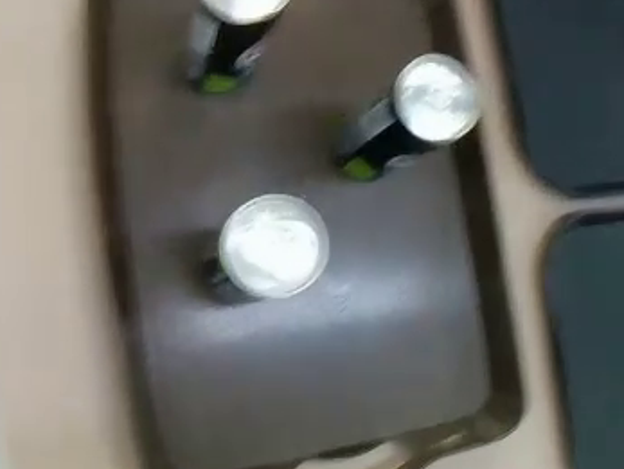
Q: Determine the distance from the surface at x=338, y=432 to the surface at x=71, y=414.
A: Around 19.0 centimetres, point to point.
Q: Find the distance between the surface at x=207, y=358 and the camera.
A: About 42.9 centimetres from the camera.
Q: how far away is the surface at x=272, y=435 from the camera in this shot
A: About 43.8 centimetres from the camera.
Q: hey which is further back, the surface at x=563, y=35 or the surface at x=121, y=79
A: Looks like the surface at x=563, y=35.
Q: Tell me the distance from the viewpoint to the surface at x=338, y=432.
A: Depth: 45.7 centimetres.
Q: Could you estimate how far the surface at x=338, y=132 is from the camera?
A: The camera is 49.1 centimetres from the surface at x=338, y=132.
Q: Tell me if the surface at x=71, y=414 is beyond 30 centimetres from the camera.
A: Yep
